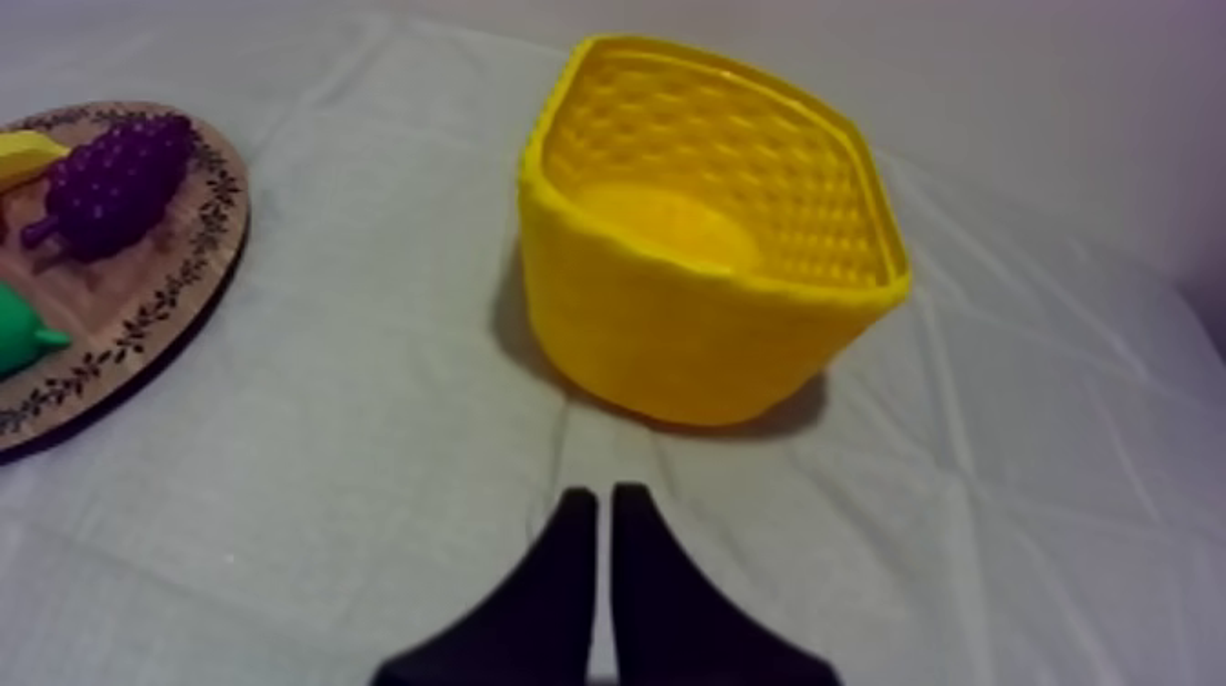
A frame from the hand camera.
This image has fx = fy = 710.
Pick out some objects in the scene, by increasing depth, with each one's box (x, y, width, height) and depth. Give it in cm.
brown decorated plate: [0, 102, 248, 360]; 28.5 cm
purple toy grapes: [20, 115, 173, 146]; 29.4 cm
yellow basket: [520, 36, 390, 389]; 45.6 cm

